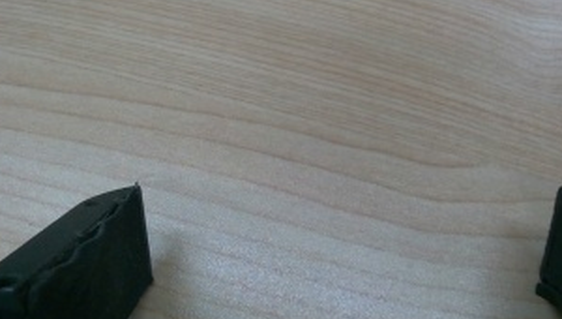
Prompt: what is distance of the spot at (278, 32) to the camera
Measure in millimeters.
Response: 132

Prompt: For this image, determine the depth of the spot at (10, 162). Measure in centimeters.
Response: 11.5

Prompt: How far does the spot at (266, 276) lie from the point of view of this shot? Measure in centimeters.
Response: 9.5

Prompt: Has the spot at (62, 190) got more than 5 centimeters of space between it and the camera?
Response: yes

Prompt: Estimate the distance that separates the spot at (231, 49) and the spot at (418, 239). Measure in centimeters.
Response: 8.0

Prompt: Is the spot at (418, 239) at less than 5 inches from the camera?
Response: yes

